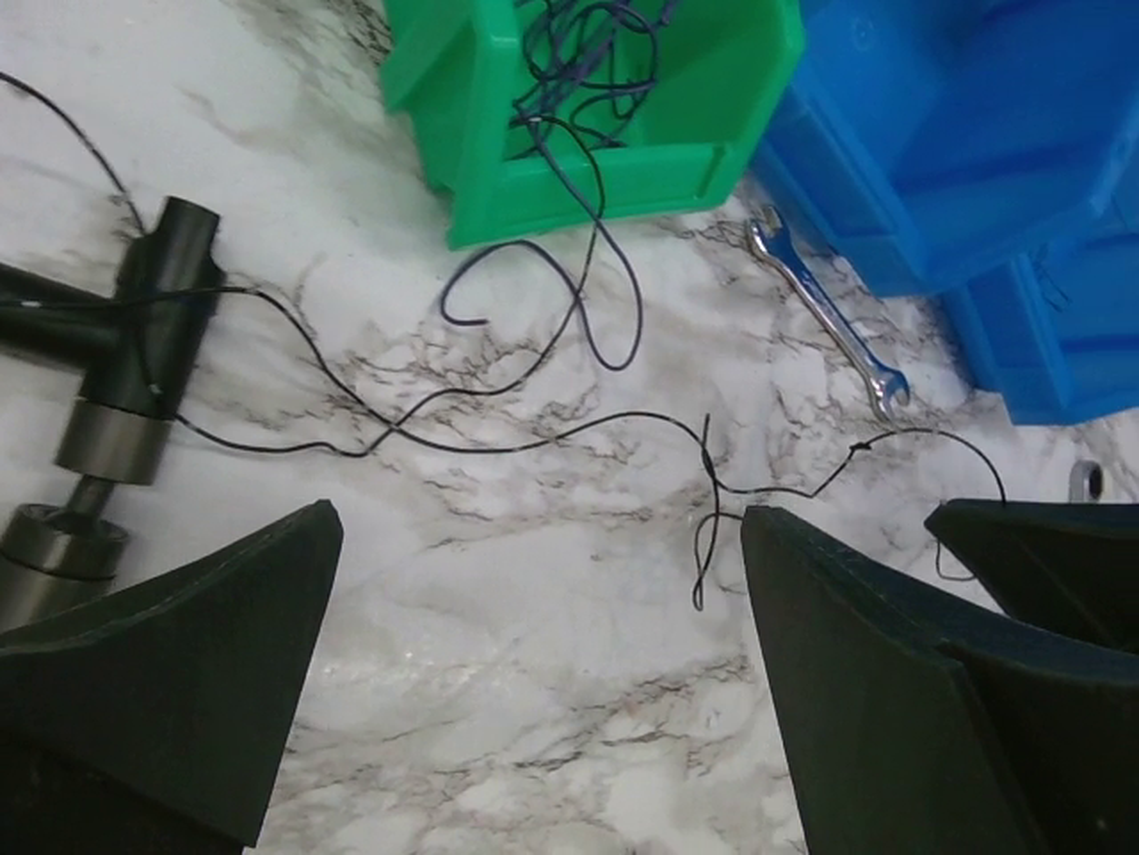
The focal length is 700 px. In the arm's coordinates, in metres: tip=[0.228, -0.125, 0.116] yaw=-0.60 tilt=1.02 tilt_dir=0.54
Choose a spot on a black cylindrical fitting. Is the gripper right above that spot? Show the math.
Black cylindrical fitting: pixel (152, 330)
Spot straight below the gripper: (385, 495)
Offset right in the image ≈ -0.070 m
Offset up in the image ≈ 0.048 m
Image right, in the arm's axes = (cos(yaw), sin(yaw)) = (cos(-0.60), sin(-0.60)) = (0.825, -0.565)
Image up, in the arm's axes = (-sin(yaw), cos(yaw)) = (0.565, 0.825)
Move = offset right × image right + offset up × image up = -0.070 × (0.825, -0.565) + 0.048 × (0.565, 0.825) = (-0.031, 0.079) m
New position = tip + move = (0.228, -0.125) + (-0.031, 0.079) = (0.197, -0.046) m
Distance to move = √((-0.031)² + 0.079²) = 0.085 m
Lined up (within 0.02 m)? 0.085 ≥ 0.02, so no
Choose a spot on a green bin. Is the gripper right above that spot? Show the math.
Green bin: pixel (714, 134)
Spot straight below the gripper: (385, 495)
Offset right in the image ≈ 0.107 m
Offset up in the image ≈ 0.131 m
Image right, in the arm's axes = (cos(yaw), sin(yaw)) = (cos(-0.60), sin(-0.60)) = (0.825, -0.565)
Image up, in the arm's axes = (-sin(yaw), cos(yaw)) = (0.565, 0.825)
Move = offset right × image right + offset up × image up = 0.107 × (0.825, -0.565) + 0.131 × (0.565, 0.825) = (0.162, 0.048) m
New position = tip + move = (0.228, -0.125) + (0.162, 0.048) = (0.390, -0.077) m
Distance to move = √(0.162² + 0.048²) = 0.169 m
Lined up (within 0.02 m)? 0.169 ≥ 0.02, so no
